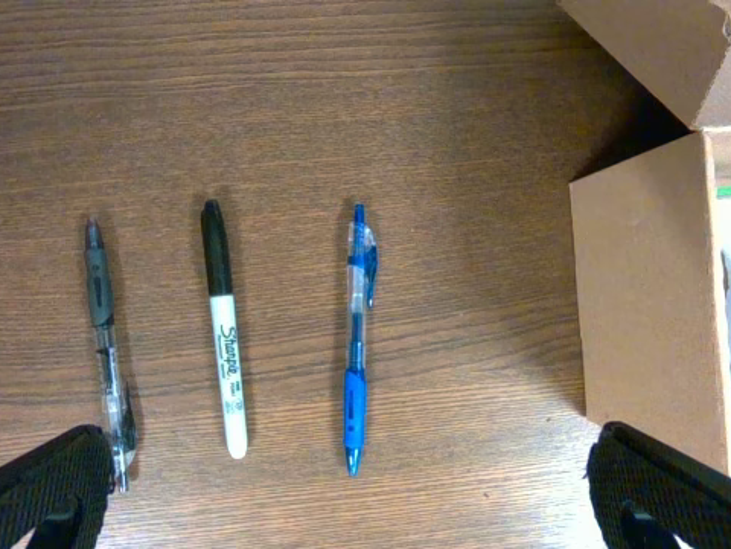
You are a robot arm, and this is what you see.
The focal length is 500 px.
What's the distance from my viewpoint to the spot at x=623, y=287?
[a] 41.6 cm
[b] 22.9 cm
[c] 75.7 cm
b

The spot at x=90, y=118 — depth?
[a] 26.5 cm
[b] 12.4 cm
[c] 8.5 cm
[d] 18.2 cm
a

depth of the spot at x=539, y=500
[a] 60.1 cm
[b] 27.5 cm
b

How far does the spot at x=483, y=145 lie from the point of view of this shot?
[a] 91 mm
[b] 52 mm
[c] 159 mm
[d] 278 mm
d

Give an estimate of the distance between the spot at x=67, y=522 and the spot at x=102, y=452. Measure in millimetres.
14 mm.

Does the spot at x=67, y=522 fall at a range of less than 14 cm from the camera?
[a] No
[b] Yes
b

